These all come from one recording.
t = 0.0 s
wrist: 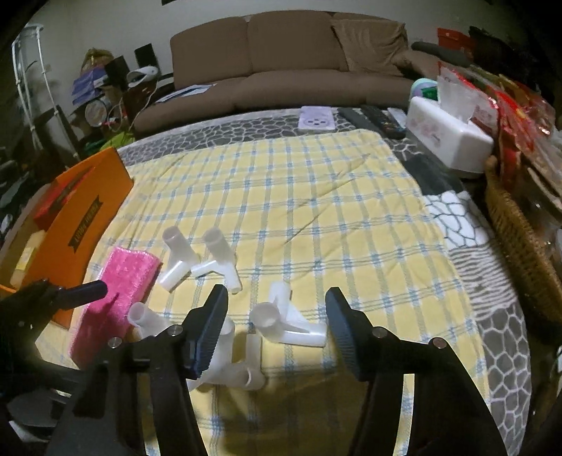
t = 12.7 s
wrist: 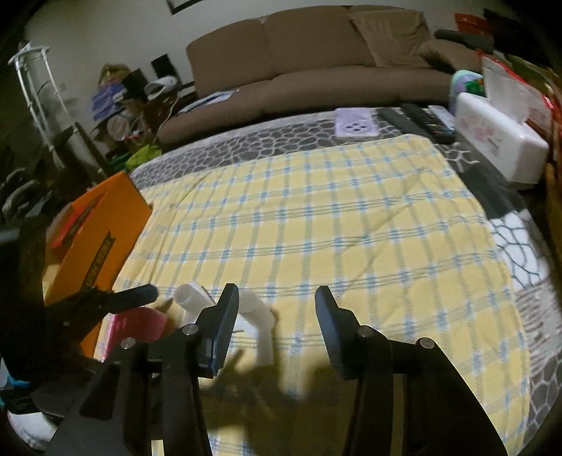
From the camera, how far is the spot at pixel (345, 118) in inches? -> 14.7
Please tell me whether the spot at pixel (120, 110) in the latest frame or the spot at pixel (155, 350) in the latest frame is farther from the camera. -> spot at pixel (120, 110) in the latest frame
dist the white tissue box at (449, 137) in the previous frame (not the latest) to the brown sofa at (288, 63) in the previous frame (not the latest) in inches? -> 52.0
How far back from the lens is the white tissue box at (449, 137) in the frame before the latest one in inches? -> 9.2
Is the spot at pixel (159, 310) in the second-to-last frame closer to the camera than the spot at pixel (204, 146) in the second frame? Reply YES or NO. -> YES
